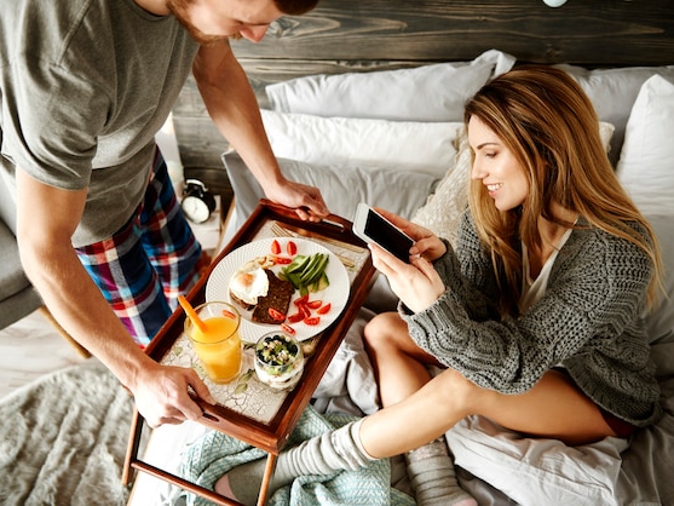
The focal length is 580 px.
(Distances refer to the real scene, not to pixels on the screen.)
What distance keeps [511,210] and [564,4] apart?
33.1 inches

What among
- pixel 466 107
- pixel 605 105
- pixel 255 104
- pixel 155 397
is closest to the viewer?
pixel 155 397

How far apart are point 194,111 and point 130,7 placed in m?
1.24

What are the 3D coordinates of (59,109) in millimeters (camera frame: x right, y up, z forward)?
(-455, 235, 948)

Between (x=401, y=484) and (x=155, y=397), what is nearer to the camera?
(x=155, y=397)

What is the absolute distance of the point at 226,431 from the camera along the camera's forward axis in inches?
43.0

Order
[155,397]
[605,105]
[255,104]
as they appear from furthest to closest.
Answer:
[605,105]
[255,104]
[155,397]

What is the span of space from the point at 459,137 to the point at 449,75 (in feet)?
0.75

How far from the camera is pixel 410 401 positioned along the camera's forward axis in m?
1.28

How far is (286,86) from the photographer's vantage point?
2047mm

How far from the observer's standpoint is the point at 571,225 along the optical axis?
1.27 meters

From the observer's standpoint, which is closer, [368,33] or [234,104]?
[234,104]

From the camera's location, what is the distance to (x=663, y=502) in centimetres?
126

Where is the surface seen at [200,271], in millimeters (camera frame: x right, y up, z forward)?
(-465, -64, 1962)

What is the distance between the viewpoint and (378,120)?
1945mm

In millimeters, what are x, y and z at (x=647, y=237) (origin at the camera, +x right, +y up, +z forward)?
(668, 32, 1229)

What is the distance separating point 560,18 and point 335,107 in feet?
2.57

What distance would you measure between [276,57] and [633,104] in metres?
1.21

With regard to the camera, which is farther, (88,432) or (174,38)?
(88,432)

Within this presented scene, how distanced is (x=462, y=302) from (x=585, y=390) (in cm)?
35

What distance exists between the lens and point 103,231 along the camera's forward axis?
143cm

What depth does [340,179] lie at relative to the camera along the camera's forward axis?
180cm

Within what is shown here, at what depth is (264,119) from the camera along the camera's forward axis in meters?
2.01
